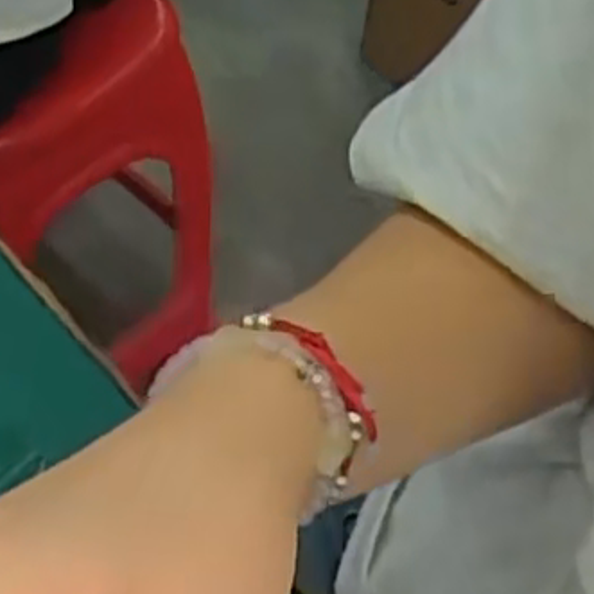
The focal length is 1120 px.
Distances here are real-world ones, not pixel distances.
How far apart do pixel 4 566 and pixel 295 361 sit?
9.1 cm

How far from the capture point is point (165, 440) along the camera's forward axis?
0.811 feet

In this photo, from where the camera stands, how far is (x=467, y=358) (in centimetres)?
34.3

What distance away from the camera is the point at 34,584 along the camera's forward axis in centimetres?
20.2

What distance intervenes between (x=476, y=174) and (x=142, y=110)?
2.186 ft

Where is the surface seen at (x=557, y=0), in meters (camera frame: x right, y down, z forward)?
(0.062, -0.071, 0.280)

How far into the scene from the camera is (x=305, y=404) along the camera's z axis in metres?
0.26

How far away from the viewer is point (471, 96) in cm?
30.9

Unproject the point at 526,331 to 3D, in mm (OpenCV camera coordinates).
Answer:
(67, 10, 341)

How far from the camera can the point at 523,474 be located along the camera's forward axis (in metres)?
0.44

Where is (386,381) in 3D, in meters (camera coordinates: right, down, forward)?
(0.027, 0.026, 0.346)

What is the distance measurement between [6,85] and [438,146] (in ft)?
2.02

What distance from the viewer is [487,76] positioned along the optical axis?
305 millimetres

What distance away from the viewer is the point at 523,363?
34.6 centimetres

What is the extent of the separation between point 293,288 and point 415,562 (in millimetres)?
936

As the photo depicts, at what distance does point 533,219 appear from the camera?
30.5 centimetres
